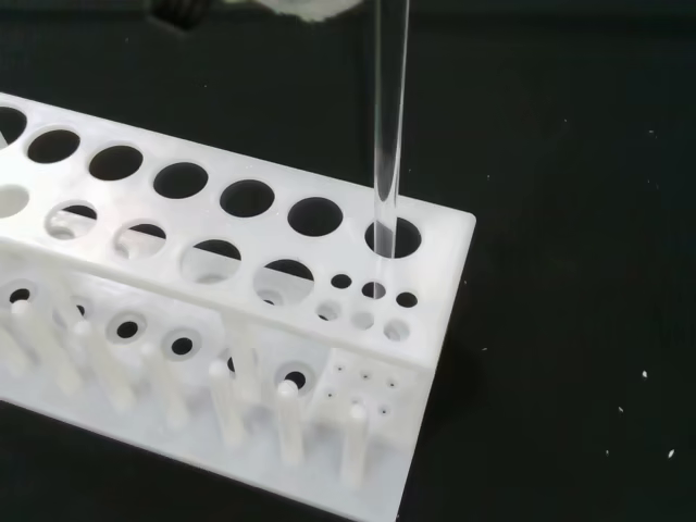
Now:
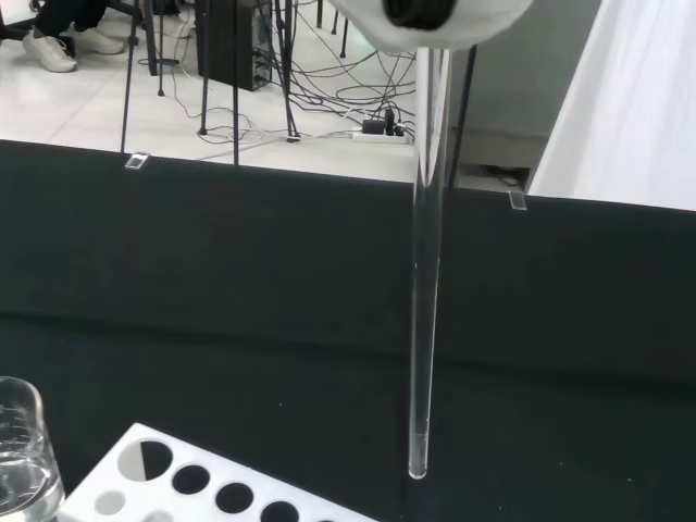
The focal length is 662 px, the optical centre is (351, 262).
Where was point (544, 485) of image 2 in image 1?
[544, 147]
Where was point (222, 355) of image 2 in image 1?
[125, 35]
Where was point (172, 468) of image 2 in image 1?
[25, 135]
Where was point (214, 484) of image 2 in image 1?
[87, 149]
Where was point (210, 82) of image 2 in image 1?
out of view
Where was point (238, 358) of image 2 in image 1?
[147, 38]
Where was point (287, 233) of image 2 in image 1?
out of view
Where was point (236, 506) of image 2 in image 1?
[119, 171]
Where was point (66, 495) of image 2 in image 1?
out of view
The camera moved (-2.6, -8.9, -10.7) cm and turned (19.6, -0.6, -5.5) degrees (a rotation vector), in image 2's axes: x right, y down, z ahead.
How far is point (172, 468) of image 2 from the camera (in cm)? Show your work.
Match in image 1: (25, 135)
Lens distortion: small
Without the rotation = (25, 135) rotated by (-19.6, 0.6, 5.5) degrees = (41, 334)
Parallax in y = 334 − 468 = -134 px
Pixels from centre = 334 − 262 = 72 px
Depth = (focal length × move down − pixels from centre × move ahead) / parallax = (662 × (-8.9) − 72 × (-10.7)) / (-134) = (-5891.8 − (-770.4)) / (-134) = -5121.4 / (-134) = 38.2 cm
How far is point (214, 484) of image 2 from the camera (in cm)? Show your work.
Match in image 1: (87, 149)
Lens distortion: small
Without the rotation = (87, 149) rotated by (-19.6, 0.6, 5.5) degrees = (98, 353)
Parallax in y = 353 − 484 = -131 px
Pixels from centre = 353 − 262 = 91 px
Depth = (focal length × move down − pixels from centre × move ahead) / parallax = (662 × (-8.9) − 91 × (-10.7)) / (-131) = (-5891.8 − (-973.7)) / (-131) = -4918.1 / (-131) = 37.5 cm
